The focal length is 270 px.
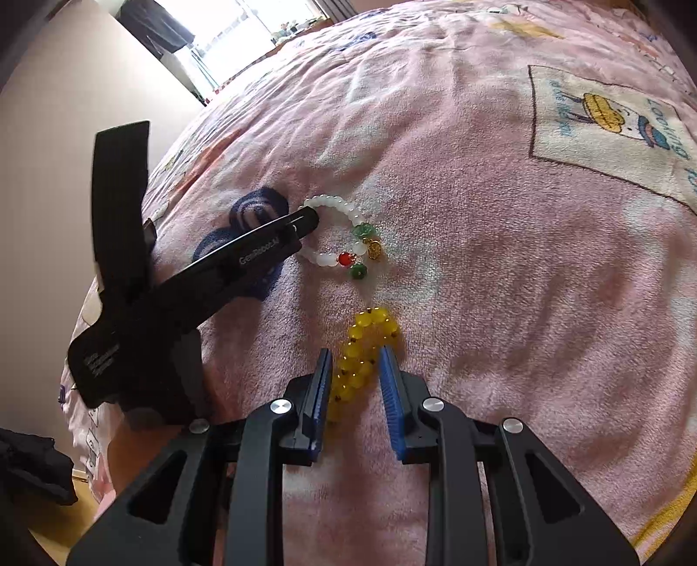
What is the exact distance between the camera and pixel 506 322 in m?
0.097

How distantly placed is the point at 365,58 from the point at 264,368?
16.99 inches

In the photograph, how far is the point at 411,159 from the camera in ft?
0.492

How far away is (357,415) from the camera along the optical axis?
11.2 centimetres

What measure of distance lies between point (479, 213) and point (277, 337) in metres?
0.130

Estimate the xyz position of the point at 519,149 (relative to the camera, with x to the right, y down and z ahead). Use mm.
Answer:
(96, -79, 116)

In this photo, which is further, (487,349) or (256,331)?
(256,331)

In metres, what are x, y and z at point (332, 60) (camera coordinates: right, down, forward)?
(-0.036, -0.435, 0.377)

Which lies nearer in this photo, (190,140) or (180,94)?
(190,140)

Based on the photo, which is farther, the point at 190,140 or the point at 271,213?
the point at 190,140

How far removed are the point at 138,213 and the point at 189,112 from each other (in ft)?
7.422

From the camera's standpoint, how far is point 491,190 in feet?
0.382

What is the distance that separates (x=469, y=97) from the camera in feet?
0.496

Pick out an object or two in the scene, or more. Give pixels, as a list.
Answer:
- floor [57, 513]
- yellow bead bracelet [370, 335]

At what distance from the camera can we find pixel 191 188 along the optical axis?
32.6 cm

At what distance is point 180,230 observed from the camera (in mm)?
272

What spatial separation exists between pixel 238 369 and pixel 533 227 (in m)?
0.184

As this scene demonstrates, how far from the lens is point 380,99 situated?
200 millimetres
